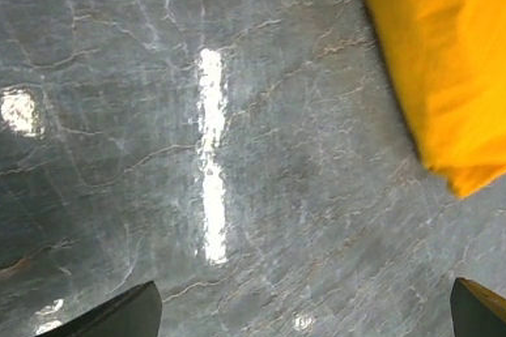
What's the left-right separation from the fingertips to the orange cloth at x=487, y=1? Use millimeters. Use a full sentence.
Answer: The horizontal offset in the image from the tool tip to the orange cloth is 78mm right.
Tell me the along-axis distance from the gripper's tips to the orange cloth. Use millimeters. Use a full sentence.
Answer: Projected onto the approach axis, the distance from the fingertips to the orange cloth comes to 134mm.
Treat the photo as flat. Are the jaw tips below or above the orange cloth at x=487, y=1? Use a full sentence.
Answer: The jaw tips appear below the orange cloth at x=487, y=1 in the photo.
